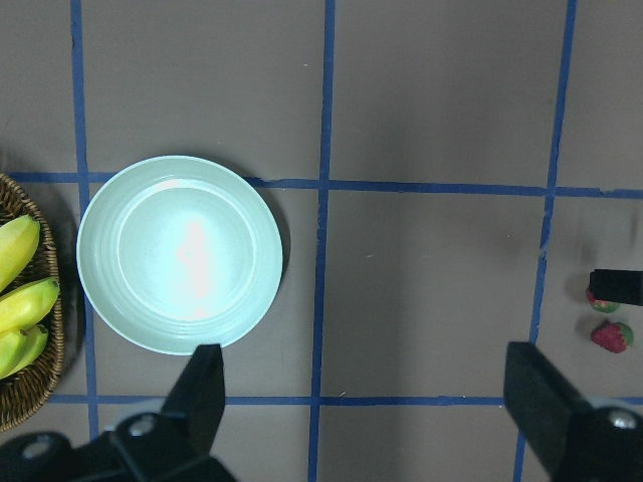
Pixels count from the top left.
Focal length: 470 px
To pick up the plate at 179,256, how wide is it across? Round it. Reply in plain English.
The plate at 179,256 is roughly 19 centimeters across.

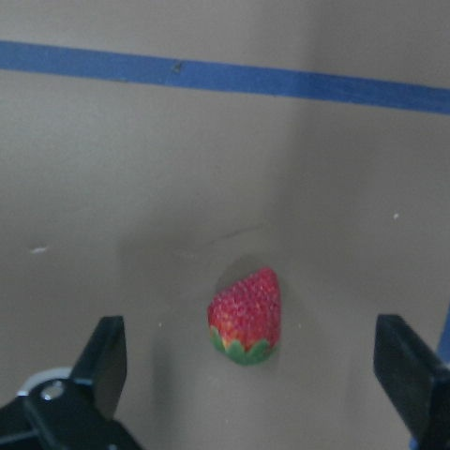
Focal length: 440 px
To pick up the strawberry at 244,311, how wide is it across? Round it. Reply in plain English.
The strawberry at 244,311 is roughly 3 centimeters across.

